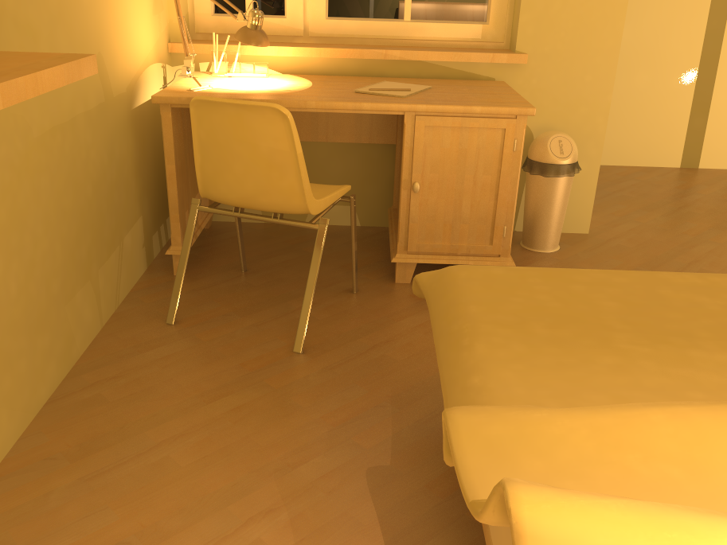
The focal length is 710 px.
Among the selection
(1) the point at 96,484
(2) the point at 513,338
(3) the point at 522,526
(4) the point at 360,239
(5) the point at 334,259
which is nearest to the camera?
(3) the point at 522,526

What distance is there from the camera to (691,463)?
1.15 metres

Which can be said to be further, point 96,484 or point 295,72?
point 295,72

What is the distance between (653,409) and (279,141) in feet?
4.58

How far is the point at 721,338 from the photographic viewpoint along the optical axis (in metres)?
1.59

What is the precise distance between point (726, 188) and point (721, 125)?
0.57 m

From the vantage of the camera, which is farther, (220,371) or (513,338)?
(220,371)

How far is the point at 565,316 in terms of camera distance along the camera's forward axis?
1670 millimetres

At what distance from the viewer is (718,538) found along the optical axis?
899 mm

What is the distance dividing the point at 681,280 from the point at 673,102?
125 inches

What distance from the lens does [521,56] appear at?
3.12 metres

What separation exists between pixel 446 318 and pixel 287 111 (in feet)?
2.78

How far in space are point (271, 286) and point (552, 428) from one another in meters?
1.76

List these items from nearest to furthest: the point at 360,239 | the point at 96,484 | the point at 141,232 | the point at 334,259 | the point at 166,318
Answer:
1. the point at 96,484
2. the point at 166,318
3. the point at 141,232
4. the point at 334,259
5. the point at 360,239

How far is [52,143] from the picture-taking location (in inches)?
79.0

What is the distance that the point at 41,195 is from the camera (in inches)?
76.6

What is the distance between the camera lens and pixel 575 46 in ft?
10.3

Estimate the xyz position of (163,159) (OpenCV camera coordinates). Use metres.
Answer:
(-0.88, -0.50, 3.11)

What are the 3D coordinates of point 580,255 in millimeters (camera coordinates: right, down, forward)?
(981, -75, 3212)

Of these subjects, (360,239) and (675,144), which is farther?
(675,144)

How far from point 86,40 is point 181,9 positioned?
102cm

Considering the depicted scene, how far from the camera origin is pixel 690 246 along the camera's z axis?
337cm

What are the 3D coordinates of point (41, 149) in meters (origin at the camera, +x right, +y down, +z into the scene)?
(-0.89, -0.34, 1.93)
